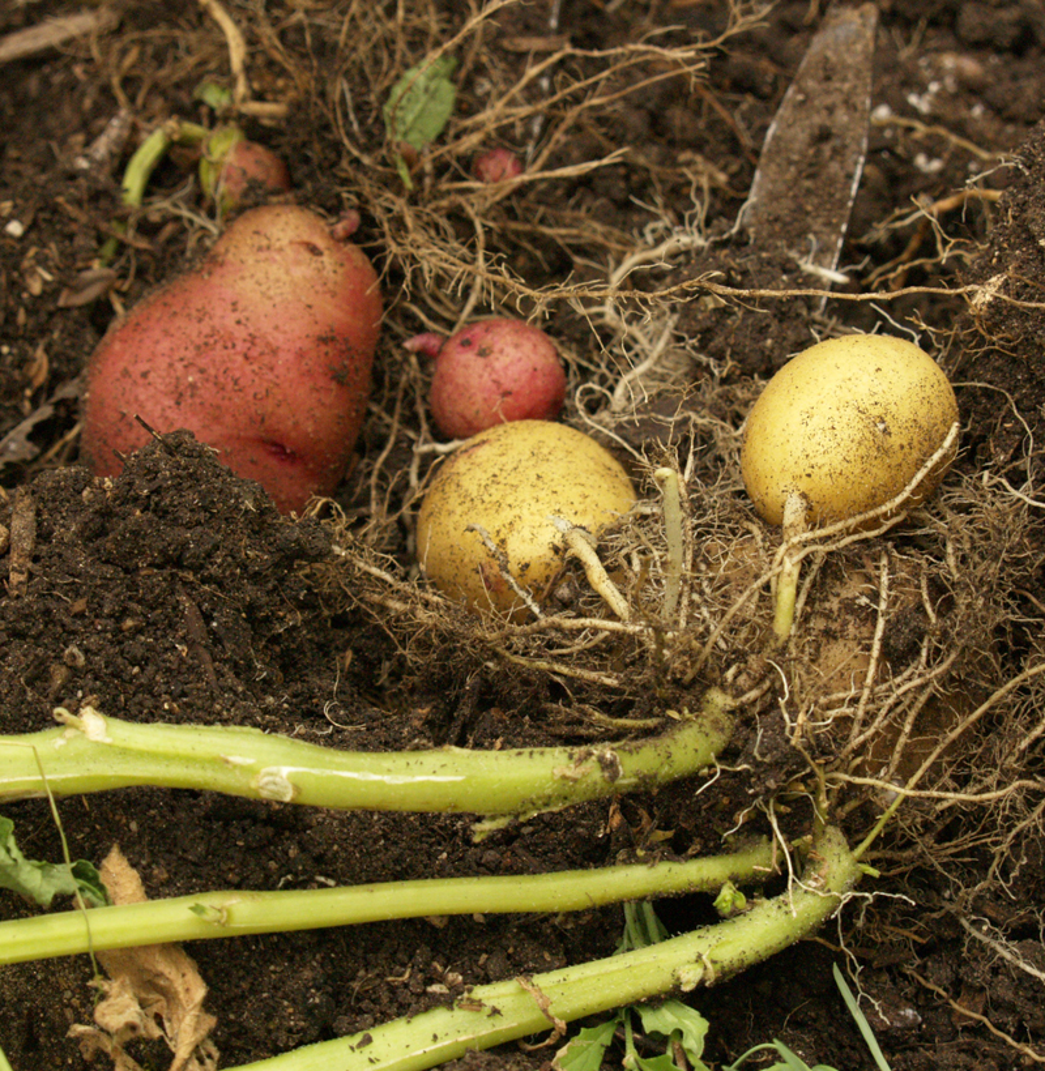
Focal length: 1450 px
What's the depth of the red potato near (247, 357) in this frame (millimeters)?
about 418 millimeters

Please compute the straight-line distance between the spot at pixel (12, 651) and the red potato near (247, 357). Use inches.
about 4.5 inches

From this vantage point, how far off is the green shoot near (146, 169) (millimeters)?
about 468 millimeters

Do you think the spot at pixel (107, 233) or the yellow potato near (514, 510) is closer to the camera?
the yellow potato near (514, 510)

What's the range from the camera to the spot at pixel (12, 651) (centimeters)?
about 35.0 centimeters

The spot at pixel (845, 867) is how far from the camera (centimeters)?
about 35.5 centimeters

